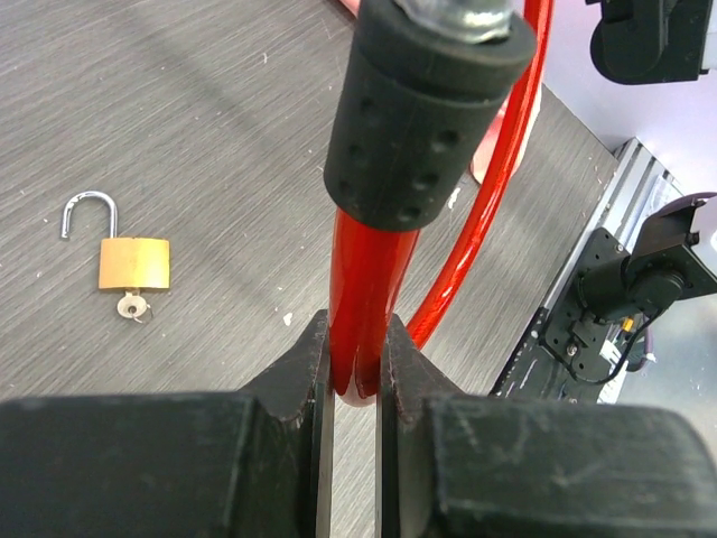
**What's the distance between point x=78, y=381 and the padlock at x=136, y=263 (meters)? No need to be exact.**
The distance is about 0.09 meters.

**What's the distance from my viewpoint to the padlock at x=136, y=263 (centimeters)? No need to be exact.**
Roughly 32 centimeters.

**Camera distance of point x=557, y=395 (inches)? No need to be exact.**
18 inches or so.

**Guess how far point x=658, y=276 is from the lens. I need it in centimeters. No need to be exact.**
Around 39 centimeters.

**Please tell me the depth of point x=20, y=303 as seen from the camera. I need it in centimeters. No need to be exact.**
30 centimeters from the camera.

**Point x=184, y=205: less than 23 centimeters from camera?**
nope

